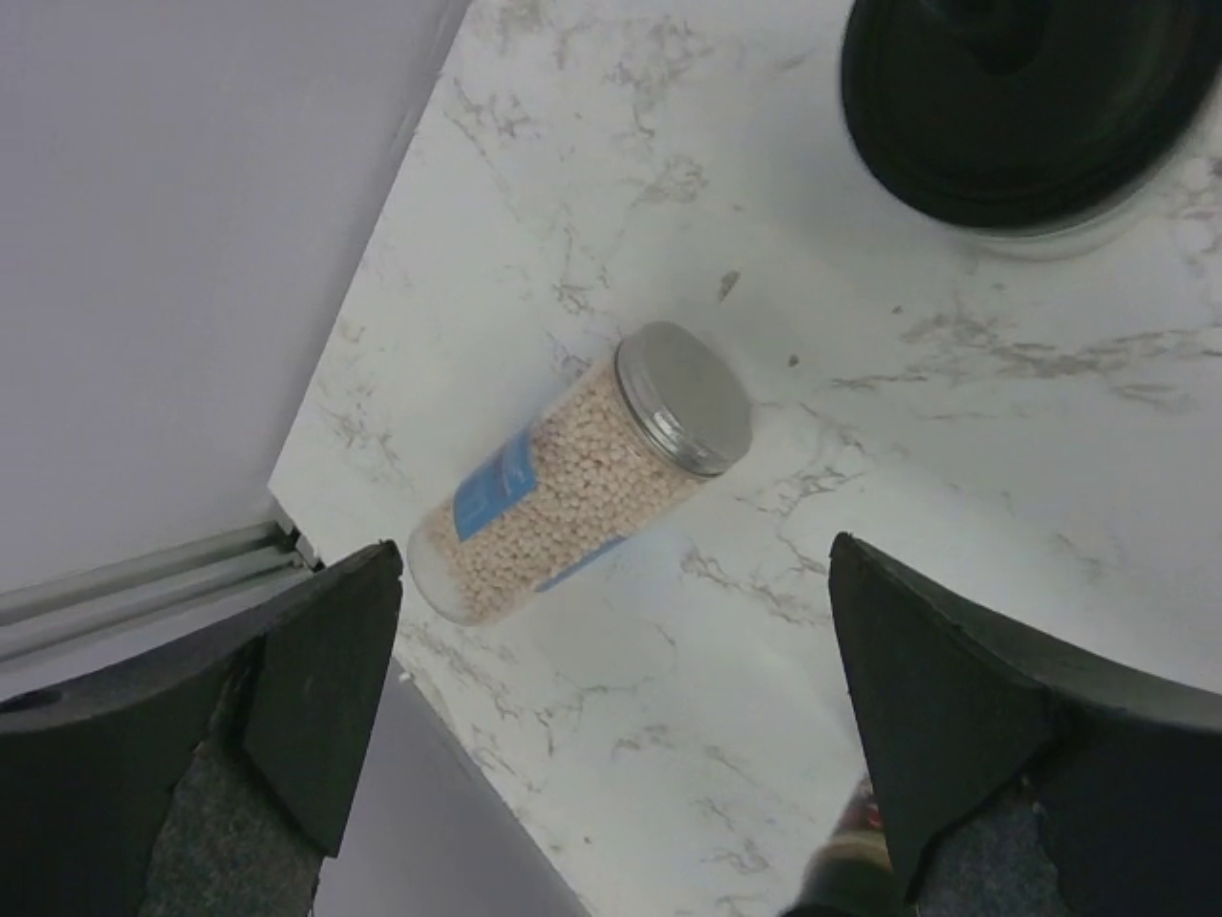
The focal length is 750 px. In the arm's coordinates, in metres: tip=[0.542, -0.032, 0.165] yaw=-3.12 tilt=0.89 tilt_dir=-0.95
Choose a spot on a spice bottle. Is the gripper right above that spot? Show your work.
Spice bottle: pixel (655, 421)
Spot straight below the gripper: (855, 450)
Gap right in the image ≈ -0.047 m
Gap up in the image ≈ 0.013 m
Image right, in the arm's axes = (cos(yaw), sin(yaw)) = (cos(-3.12), sin(-3.12)) = (-1.000, -0.022)
Image up, in the arm's axes = (-sin(yaw), cos(yaw)) = (0.022, -1.000)
Move = gap right * image right + gap up * image up = -0.047 * (-1.000, -0.022) + 0.013 * (0.022, -1.000) = (0.047, -0.012) m
Goal = tip + move = (0.542, -0.032) + (0.047, -0.012) = (0.589, -0.044) m
Distance to move = sqrt(0.047^2 + (-0.012)^2) = 0.049 m
Lined up (within 0.02 m)? 0.049 >= 0.02, so no
